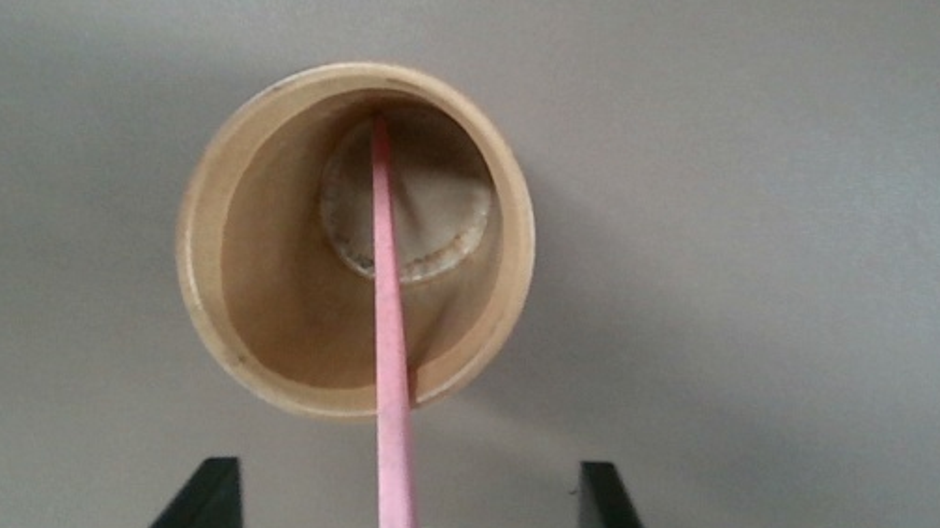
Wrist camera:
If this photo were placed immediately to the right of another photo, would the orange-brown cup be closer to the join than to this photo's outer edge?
yes
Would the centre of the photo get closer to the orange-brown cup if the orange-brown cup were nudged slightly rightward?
yes
